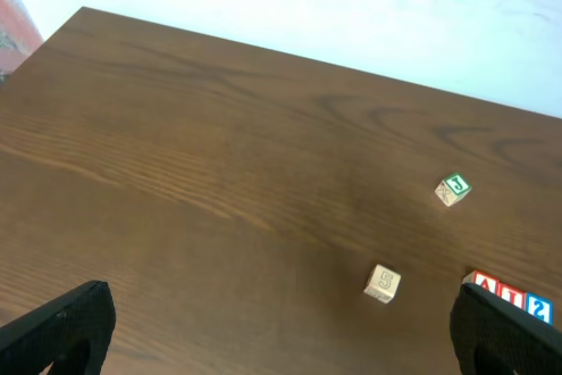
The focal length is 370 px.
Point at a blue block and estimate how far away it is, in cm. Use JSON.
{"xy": [540, 307], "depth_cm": 41.8}
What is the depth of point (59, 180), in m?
0.51
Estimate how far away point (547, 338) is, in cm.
6.5
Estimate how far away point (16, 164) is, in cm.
52.4
